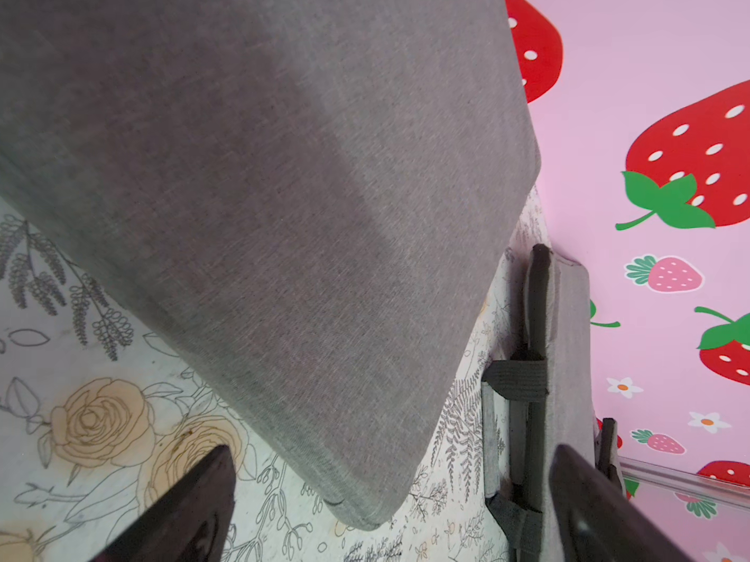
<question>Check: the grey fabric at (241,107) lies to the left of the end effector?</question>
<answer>Yes</answer>
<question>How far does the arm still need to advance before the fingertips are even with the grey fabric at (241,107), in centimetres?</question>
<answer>Approx. 7.0 cm</answer>
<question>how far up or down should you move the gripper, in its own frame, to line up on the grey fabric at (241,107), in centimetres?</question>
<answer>Up: 7.6 cm</answer>
